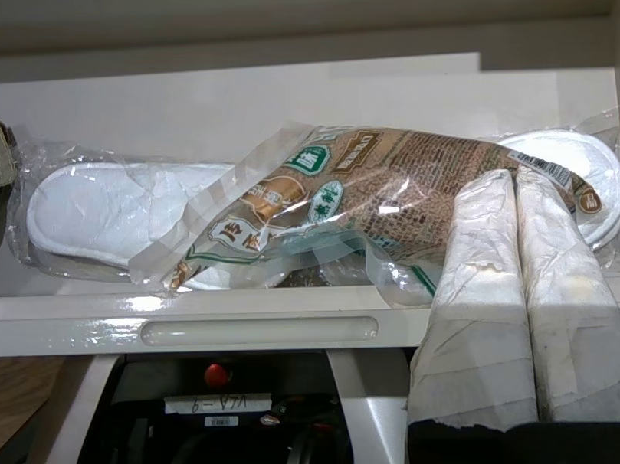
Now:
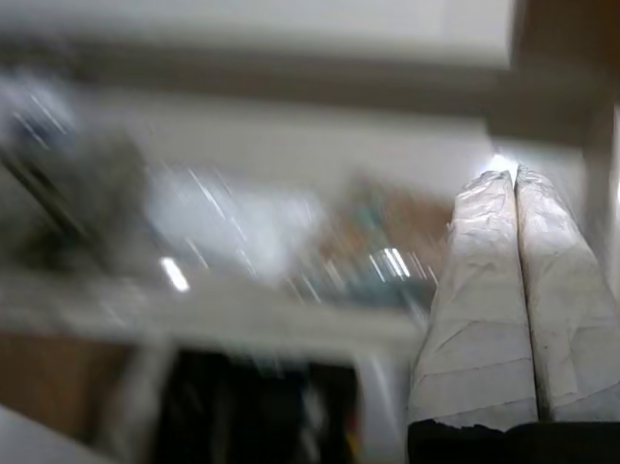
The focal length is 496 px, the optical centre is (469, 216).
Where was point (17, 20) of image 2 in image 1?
out of view
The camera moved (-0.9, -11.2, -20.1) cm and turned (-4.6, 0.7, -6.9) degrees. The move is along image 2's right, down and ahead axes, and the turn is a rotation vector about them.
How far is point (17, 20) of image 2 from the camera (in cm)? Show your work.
Same point in image 1: out of view, so can't triangulate
Estimated depth: about 49.0 cm
